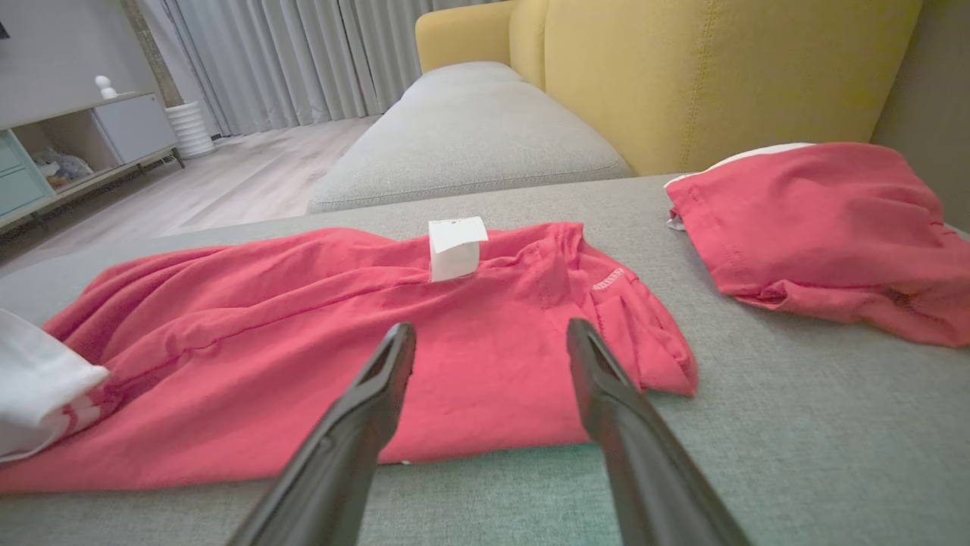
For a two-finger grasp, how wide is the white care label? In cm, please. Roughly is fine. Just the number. 2
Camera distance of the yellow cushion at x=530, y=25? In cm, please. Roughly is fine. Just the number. 148
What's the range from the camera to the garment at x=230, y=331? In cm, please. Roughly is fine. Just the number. 19
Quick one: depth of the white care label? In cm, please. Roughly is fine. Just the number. 18
